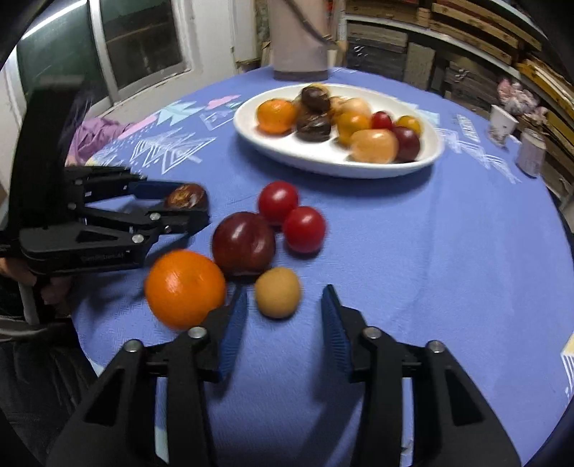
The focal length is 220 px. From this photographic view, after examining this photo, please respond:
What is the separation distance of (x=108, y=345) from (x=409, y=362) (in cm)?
17.6

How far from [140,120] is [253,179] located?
1.267 metres

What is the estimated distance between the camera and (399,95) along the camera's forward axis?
0.399m

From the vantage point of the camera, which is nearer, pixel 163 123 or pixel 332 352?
pixel 332 352

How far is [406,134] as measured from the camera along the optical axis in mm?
174

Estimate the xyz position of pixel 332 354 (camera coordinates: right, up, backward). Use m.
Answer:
(0.027, -0.065, -0.107)

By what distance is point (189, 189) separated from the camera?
16.8 centimetres

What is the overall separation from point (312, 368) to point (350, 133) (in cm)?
20.9

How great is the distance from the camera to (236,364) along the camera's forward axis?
105 mm

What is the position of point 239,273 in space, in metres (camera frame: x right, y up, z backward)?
(-0.025, -0.021, -0.123)

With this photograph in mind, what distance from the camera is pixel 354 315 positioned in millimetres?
88

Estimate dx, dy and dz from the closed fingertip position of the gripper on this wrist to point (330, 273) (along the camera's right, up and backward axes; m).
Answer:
(0.030, 0.013, -0.010)

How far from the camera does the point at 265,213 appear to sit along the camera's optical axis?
0.495 ft

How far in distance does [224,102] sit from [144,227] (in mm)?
376

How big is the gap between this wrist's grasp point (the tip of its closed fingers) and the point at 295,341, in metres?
0.027

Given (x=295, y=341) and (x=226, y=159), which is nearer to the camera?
(x=295, y=341)

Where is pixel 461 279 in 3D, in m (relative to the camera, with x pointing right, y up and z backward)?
(0.135, -0.032, -0.125)

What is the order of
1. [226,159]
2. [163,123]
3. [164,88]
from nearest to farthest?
[226,159] → [163,123] → [164,88]

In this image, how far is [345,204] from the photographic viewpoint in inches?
6.98

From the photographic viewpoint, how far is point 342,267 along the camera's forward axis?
0.142m

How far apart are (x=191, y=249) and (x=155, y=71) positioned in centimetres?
148.5

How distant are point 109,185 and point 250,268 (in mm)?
143

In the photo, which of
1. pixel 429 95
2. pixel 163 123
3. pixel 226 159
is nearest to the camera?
pixel 226 159

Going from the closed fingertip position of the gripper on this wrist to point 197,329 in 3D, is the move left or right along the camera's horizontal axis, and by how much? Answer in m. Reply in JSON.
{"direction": "left", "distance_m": 0.034}

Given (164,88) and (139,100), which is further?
(164,88)

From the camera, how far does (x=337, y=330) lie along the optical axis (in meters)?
0.084

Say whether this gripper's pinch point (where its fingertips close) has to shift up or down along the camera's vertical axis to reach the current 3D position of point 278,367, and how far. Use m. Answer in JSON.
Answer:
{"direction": "down", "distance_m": 0.034}
